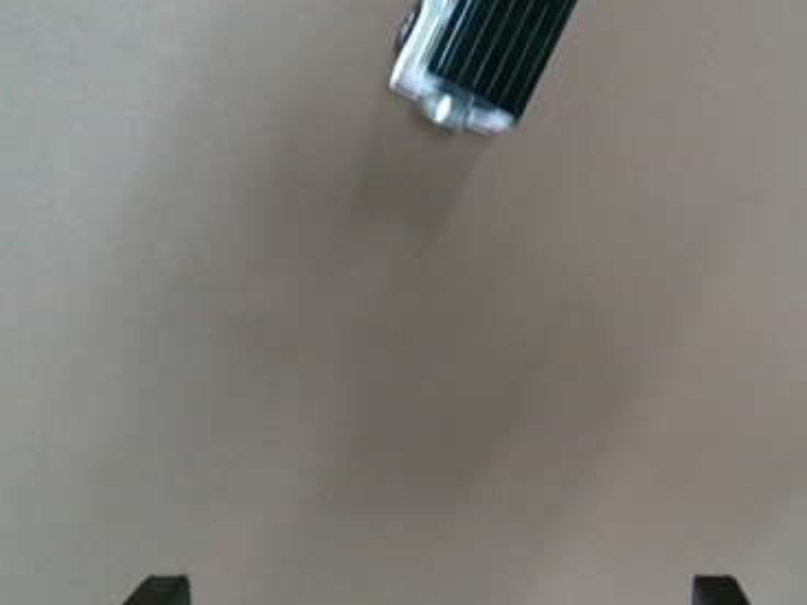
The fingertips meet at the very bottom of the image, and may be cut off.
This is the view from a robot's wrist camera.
- the toy car at (479, 38) ahead of fingertips along the approach axis: 189mm
- Cam-frame fingertip up/down to face the toy car at (479, 38): up
